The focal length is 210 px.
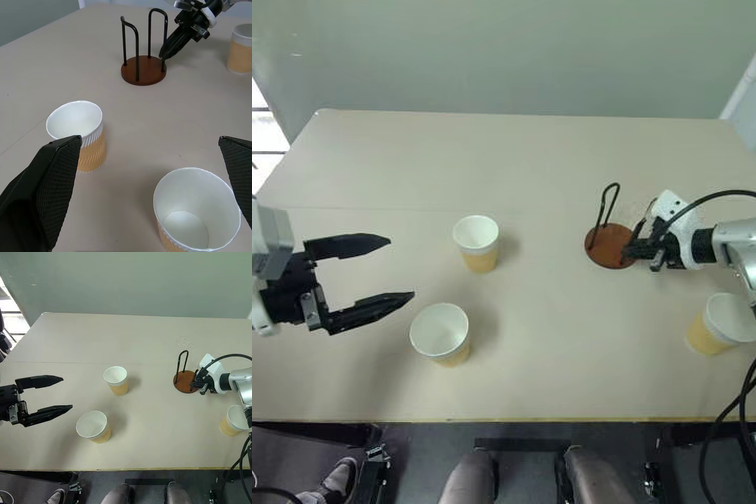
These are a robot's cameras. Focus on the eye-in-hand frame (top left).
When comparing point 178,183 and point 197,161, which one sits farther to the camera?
point 197,161

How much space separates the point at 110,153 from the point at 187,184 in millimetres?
144

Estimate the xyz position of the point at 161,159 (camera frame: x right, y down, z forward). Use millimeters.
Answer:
(52, 49, 301)

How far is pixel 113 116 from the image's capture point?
373 mm

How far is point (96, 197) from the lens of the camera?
0.272m

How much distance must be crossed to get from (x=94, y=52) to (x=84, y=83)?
0.472ft

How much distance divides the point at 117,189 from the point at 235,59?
34.9 cm

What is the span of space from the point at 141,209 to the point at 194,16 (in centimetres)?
34.1

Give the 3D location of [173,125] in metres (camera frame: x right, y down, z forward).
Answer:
(0.080, 0.000, 0.345)

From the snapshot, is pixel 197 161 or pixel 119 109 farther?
pixel 119 109

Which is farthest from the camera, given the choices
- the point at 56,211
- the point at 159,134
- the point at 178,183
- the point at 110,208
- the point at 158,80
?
the point at 158,80

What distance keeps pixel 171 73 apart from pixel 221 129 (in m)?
0.182

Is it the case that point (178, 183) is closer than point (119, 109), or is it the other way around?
point (178, 183)

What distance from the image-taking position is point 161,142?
32.2 cm

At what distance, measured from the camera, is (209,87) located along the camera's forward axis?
40.6 centimetres

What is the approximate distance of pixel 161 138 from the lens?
0.327 m

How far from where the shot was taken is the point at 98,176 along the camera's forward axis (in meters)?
0.293

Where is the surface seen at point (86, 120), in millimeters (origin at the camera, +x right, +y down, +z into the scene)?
(-55, -8, 290)

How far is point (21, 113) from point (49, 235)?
0.389 metres

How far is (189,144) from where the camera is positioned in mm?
314

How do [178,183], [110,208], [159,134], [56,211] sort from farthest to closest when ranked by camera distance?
1. [159,134]
2. [110,208]
3. [178,183]
4. [56,211]

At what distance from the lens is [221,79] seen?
0.422 m

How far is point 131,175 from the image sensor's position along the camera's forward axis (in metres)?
0.288
